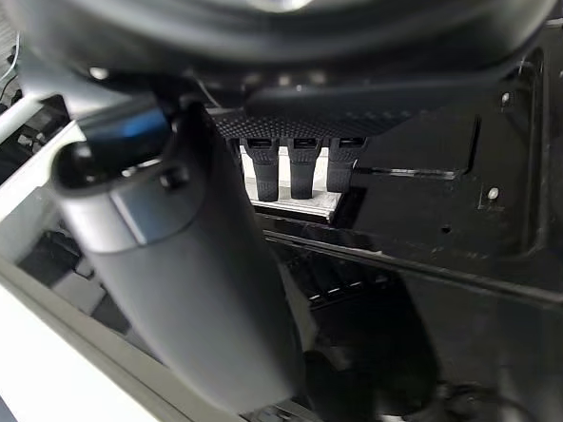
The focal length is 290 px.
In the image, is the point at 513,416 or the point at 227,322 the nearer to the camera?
the point at 227,322

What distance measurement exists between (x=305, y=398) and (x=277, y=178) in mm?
106

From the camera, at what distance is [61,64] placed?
4.6cm

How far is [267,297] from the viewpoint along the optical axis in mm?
62

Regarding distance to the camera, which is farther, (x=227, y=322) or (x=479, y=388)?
(x=479, y=388)

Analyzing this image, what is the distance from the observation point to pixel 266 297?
2.45 inches

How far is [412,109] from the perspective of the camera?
0.06m

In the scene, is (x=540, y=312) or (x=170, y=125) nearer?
(x=170, y=125)

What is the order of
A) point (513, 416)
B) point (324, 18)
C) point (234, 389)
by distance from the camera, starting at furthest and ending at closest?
point (513, 416), point (234, 389), point (324, 18)

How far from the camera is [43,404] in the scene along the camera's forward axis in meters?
0.16

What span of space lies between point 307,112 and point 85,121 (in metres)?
0.04

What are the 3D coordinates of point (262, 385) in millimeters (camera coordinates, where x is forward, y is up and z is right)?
(63, -39, -4)

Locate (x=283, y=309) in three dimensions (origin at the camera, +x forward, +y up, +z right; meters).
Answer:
(0.068, -0.023, 0.001)

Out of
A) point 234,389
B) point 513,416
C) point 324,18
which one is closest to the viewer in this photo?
point 324,18

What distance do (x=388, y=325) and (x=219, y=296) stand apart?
4.38 inches

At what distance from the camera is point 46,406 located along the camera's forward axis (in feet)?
0.52

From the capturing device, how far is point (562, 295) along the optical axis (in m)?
0.12

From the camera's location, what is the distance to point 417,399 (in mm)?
117

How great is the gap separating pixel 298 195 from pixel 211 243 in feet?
0.43

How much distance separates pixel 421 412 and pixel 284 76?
5.34 inches

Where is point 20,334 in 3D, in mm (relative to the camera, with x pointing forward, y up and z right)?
(183, -78, -166)

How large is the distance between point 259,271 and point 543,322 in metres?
0.13

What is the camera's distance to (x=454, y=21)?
0.133ft
